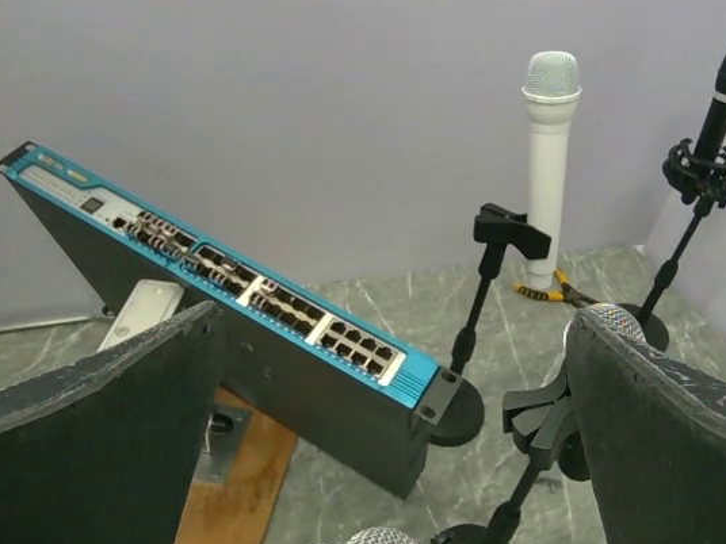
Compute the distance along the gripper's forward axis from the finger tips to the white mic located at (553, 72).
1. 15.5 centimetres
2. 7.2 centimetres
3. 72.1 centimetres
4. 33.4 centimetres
4
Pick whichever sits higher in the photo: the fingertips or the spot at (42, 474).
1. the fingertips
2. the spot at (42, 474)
1
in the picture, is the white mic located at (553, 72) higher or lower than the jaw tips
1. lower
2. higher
2
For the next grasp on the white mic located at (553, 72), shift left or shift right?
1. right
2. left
1
